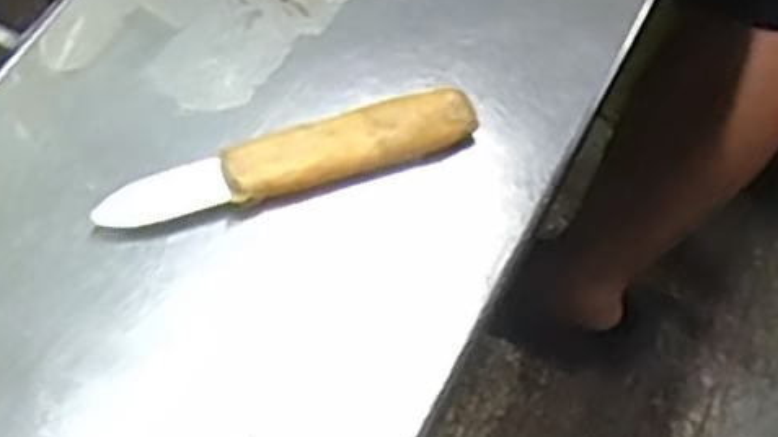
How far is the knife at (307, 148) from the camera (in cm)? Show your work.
Edges: (91, 219), (476, 109)
True size across the view ≈ 16.6 cm
Size in pixels = √((476 − 91)² + (219 − 109)²) = 400 px
Focal length ≈ 1130 px
Depth = focal length × true size / size in pixels = 1130 × 16.6 / 400 = 46.9 cm
